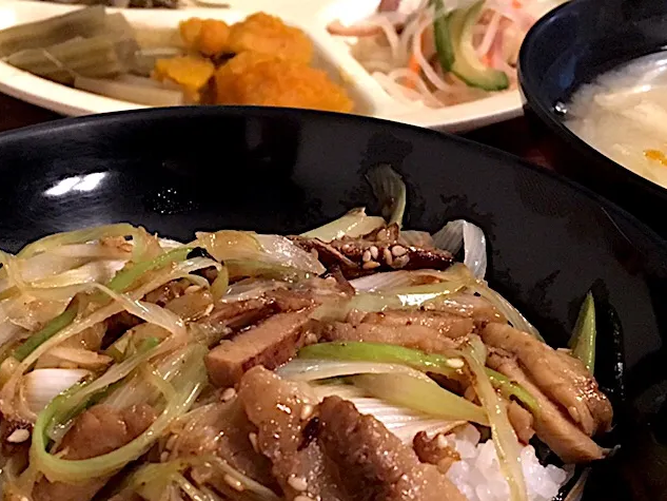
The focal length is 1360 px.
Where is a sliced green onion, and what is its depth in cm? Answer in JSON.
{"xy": [413, 362], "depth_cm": 29.4}
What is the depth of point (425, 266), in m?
0.344
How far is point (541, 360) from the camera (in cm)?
30.5
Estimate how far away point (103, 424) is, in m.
0.278
